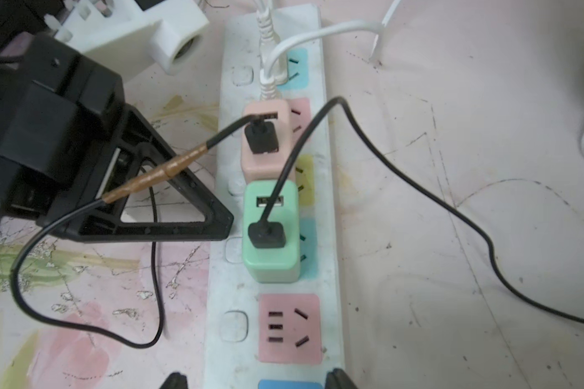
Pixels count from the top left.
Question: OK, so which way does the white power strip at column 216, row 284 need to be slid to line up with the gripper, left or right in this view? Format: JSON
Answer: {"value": "right"}

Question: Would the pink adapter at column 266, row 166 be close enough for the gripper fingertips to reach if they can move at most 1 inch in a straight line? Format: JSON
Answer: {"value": false}

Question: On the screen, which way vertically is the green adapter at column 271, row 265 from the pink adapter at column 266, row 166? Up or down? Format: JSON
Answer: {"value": "down"}

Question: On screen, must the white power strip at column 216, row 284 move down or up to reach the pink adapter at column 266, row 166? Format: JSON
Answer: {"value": "up"}

